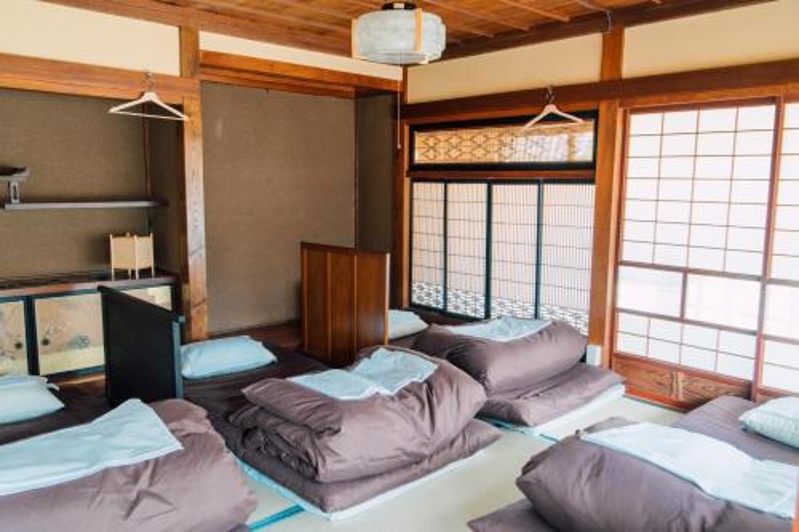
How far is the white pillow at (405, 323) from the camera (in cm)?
534.2
